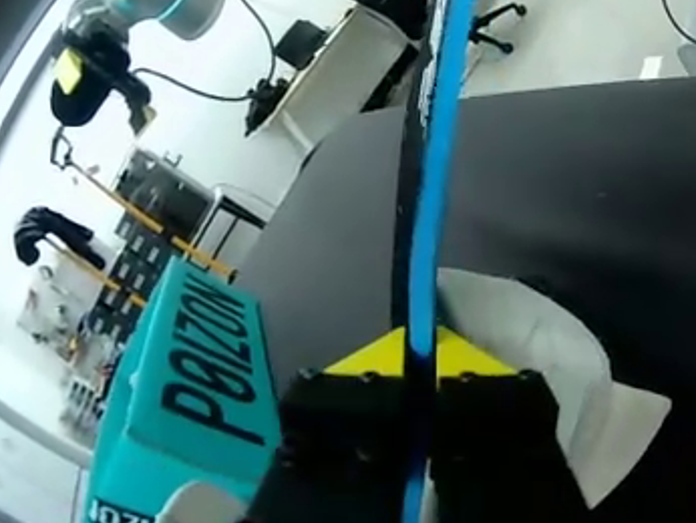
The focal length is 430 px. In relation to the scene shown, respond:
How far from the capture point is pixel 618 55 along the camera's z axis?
1219mm

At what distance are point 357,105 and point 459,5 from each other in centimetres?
328.0

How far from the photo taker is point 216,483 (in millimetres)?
312

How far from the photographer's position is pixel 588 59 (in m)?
1.36

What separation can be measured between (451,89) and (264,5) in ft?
10.38

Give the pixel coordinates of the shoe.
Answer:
[566, 361]

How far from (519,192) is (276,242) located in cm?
56.3

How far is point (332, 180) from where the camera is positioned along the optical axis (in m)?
0.70

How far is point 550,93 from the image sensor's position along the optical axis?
1.045 feet

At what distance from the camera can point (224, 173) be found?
295.7 cm

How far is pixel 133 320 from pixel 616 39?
10.257ft

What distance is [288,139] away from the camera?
9.886 feet

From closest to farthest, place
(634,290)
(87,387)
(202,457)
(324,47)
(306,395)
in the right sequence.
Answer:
(306,395) → (634,290) → (202,457) → (324,47) → (87,387)

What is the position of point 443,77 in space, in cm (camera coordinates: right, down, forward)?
(2.0, -4.0, 8.4)

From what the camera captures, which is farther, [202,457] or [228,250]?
[228,250]

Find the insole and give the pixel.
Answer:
[429, 149]

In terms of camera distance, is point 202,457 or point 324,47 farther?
point 324,47

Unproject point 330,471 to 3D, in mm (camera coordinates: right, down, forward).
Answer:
(-4, 40, 73)

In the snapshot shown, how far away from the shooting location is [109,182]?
8.772ft
